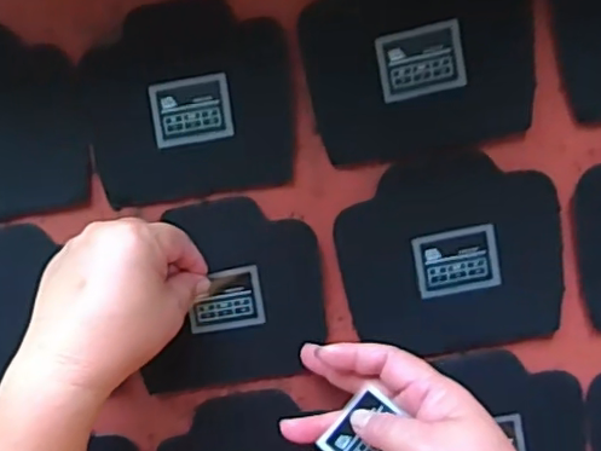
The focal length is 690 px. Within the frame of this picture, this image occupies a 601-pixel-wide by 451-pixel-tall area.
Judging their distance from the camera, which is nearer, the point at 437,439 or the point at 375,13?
the point at 437,439

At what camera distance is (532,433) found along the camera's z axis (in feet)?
1.457

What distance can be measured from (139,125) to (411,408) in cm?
23.8

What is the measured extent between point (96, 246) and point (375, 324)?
7.39 inches

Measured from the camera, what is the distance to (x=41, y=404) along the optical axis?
322 millimetres

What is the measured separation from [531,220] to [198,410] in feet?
0.784

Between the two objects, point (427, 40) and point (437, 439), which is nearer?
point (437, 439)

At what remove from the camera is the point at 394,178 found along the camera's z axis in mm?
442

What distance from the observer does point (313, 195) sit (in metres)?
0.441

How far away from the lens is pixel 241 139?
43.9 cm

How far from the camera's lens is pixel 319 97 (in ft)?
1.450

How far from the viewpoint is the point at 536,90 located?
0.447 m

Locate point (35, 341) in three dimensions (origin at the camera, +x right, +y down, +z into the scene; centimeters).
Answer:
(-14.0, 6.1, 34.3)

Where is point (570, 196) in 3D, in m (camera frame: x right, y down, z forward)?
(0.158, -0.014, 0.445)

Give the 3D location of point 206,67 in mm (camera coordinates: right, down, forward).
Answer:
(-61, -95, 438)

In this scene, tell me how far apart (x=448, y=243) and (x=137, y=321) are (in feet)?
0.663

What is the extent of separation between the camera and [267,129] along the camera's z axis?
43.9cm

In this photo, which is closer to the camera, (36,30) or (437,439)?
(437,439)

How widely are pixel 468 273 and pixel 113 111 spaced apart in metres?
0.244

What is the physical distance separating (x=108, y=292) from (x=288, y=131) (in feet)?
0.526

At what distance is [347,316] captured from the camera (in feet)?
1.459
